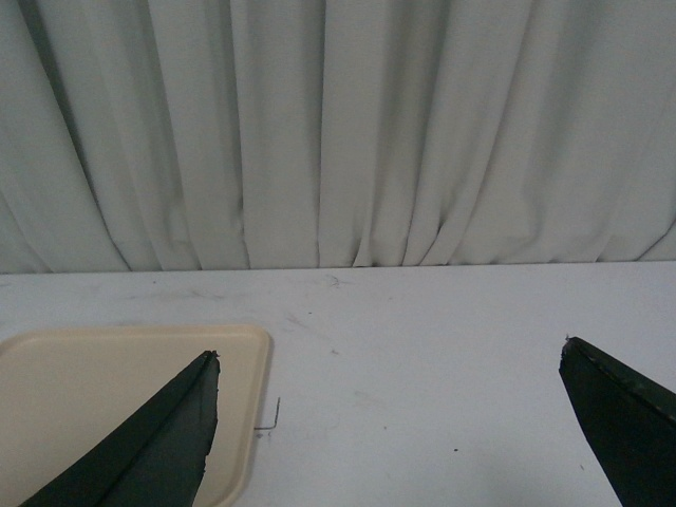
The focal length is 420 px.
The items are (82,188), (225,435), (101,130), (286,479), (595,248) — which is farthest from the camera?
(595,248)

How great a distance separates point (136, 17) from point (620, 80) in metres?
0.519

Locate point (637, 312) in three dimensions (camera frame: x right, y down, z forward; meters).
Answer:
(0.381, 0.068, 0.531)

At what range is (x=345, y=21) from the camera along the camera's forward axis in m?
0.416

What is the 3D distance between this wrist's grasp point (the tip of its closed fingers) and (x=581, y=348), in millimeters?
47

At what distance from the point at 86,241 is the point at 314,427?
41.8 cm

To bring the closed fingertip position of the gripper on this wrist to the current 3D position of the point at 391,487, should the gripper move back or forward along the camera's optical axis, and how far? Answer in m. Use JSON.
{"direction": "forward", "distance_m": 0.239}

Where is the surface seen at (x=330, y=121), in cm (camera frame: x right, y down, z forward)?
(-0.9, -15.4, 47.4)

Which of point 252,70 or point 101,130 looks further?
point 101,130

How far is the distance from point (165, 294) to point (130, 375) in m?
0.152

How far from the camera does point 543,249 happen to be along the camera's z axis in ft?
2.011

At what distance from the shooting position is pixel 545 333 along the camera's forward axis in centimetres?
49.9

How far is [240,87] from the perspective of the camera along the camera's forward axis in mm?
449

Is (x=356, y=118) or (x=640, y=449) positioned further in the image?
(x=356, y=118)

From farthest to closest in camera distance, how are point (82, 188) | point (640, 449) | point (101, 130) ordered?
1. point (82, 188)
2. point (101, 130)
3. point (640, 449)

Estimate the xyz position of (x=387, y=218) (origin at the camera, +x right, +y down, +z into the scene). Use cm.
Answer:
(6.5, -5.4, 56.8)

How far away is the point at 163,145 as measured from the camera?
49.7cm

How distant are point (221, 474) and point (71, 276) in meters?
0.427

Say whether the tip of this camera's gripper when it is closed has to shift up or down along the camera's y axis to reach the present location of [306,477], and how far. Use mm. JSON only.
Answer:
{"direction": "down", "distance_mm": 160}

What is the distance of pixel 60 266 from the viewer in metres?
0.609

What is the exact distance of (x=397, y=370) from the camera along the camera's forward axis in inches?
17.76

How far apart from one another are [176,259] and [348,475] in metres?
0.396

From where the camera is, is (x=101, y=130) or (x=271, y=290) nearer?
(x=101, y=130)

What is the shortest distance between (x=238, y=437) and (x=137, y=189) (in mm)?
323

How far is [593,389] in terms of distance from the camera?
0.088 m

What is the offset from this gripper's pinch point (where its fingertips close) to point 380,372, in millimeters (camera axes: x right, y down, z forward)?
(37, 99, 348)

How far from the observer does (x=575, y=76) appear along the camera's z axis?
47.0 centimetres
